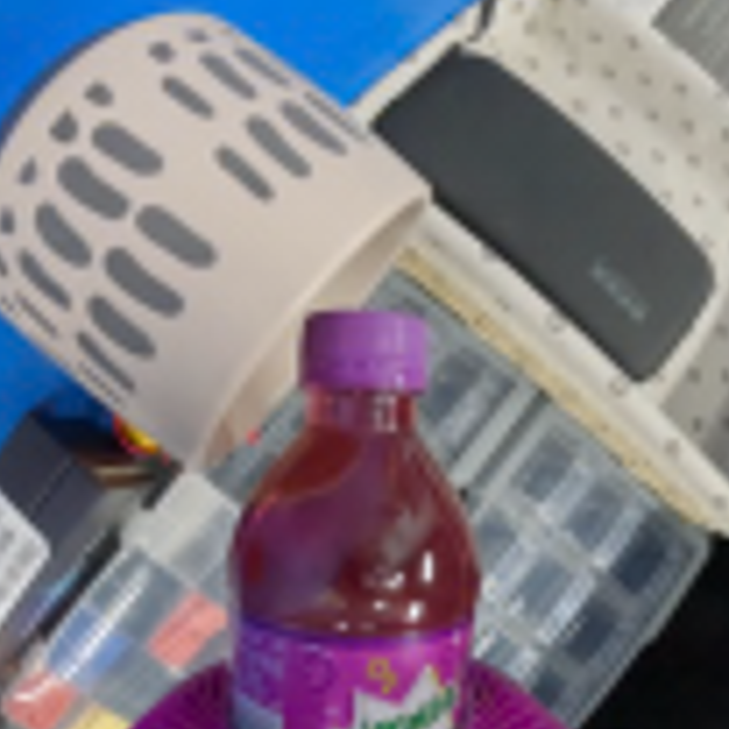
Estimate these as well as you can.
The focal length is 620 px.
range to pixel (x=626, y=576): 0.39 m
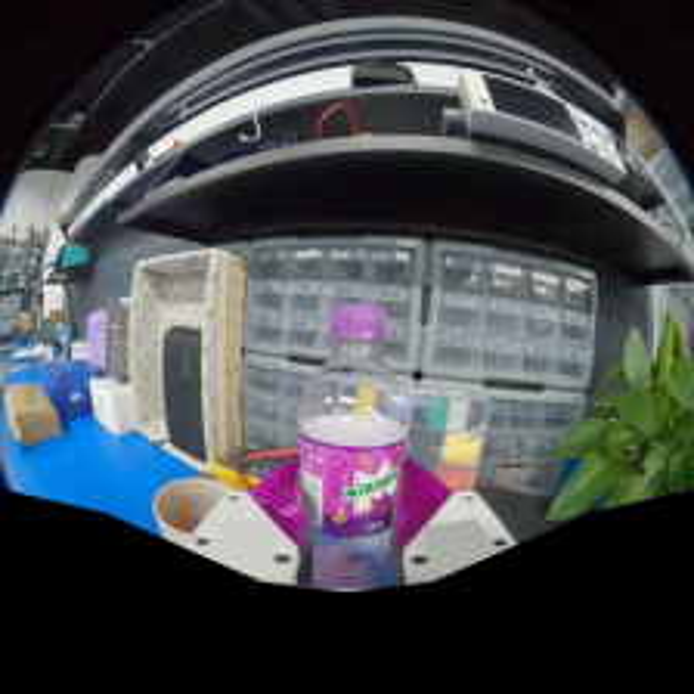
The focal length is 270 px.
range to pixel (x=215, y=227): 0.55 m
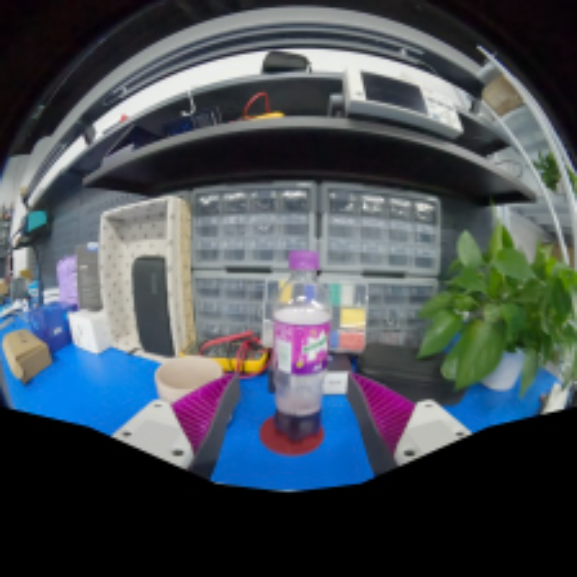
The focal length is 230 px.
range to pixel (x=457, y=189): 0.46 m
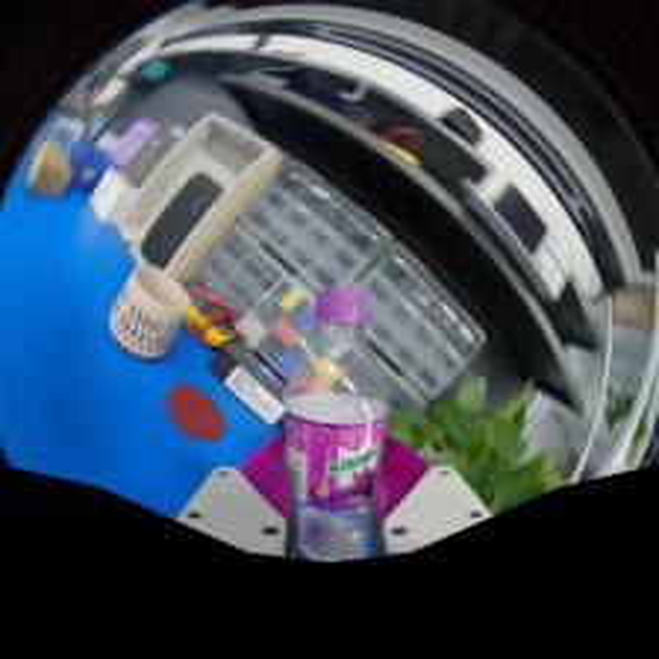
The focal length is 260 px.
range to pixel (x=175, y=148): 0.38 m
